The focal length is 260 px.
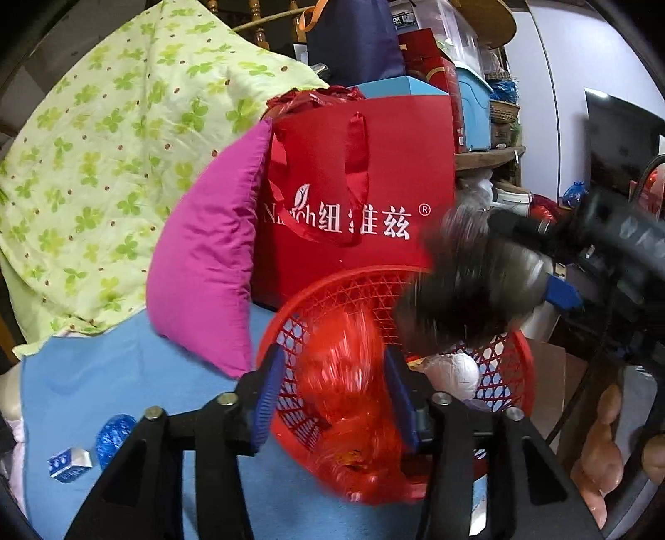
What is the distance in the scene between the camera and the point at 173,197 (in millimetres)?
678

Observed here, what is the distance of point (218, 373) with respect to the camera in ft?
1.18

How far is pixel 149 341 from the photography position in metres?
0.45

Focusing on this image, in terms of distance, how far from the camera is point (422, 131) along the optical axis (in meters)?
0.23

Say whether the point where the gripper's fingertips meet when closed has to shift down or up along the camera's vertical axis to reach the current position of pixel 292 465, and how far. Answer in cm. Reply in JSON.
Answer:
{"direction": "down", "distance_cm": 16.6}

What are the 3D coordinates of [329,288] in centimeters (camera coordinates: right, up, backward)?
(-0.2, -0.4, -28.0)

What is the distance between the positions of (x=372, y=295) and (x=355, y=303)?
22 millimetres

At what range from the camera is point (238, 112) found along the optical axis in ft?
1.63

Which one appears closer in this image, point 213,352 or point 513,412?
point 513,412

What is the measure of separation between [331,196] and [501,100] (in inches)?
55.22

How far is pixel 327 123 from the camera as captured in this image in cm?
27.8

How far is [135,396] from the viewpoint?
0.32 meters

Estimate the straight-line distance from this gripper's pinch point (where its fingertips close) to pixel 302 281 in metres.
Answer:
0.28

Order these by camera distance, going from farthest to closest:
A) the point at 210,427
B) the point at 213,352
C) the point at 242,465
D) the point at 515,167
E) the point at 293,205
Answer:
1. the point at 515,167
2. the point at 293,205
3. the point at 213,352
4. the point at 242,465
5. the point at 210,427

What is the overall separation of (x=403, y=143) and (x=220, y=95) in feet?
1.82

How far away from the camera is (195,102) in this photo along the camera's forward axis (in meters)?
0.48

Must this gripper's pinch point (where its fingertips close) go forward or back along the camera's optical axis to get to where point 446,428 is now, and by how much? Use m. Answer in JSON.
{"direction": "back", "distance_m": 0.070}

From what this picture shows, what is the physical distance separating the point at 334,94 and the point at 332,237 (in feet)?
1.03

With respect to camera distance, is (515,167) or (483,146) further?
(515,167)

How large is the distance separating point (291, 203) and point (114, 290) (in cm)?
73.0

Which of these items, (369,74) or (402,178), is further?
(369,74)

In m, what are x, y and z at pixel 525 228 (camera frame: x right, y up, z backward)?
(0.103, 0.030, -0.105)

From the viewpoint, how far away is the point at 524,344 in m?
0.18

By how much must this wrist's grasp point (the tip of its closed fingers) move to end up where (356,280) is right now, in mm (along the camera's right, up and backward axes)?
(29, 40, -159)

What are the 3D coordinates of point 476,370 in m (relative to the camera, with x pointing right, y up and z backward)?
(0.147, -0.087, -0.220)

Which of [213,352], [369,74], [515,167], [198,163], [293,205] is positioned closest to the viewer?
[213,352]

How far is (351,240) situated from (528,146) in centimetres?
216.8
